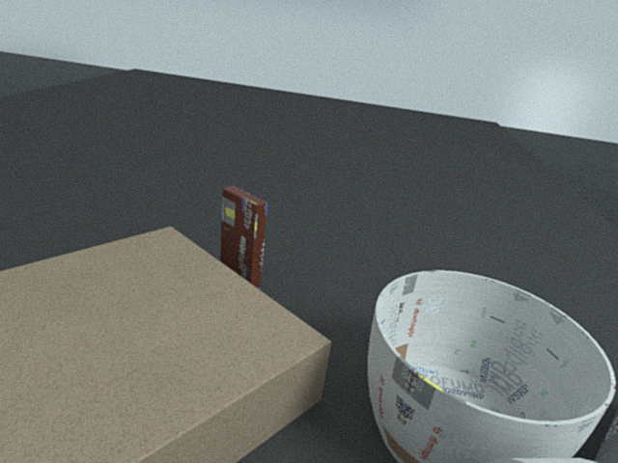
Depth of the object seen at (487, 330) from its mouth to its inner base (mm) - 62mm
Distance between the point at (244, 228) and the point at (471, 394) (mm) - 178mm
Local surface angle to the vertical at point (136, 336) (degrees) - 90 degrees
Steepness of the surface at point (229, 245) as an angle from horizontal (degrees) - 90 degrees
